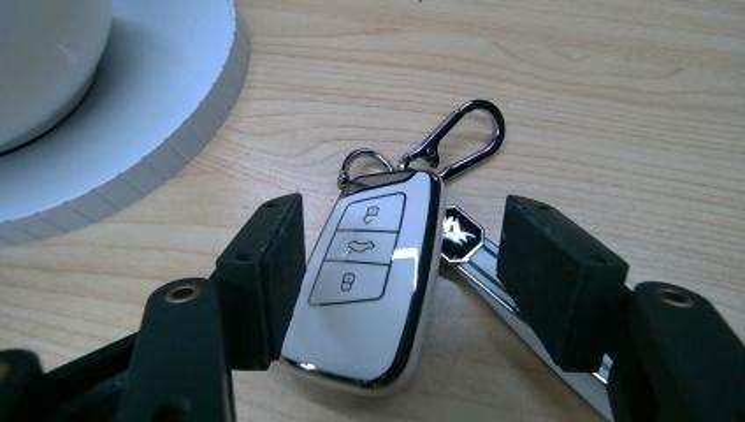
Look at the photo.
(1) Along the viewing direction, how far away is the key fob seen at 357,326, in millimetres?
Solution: 100 mm
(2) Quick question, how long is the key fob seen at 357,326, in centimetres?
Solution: 6.5 cm
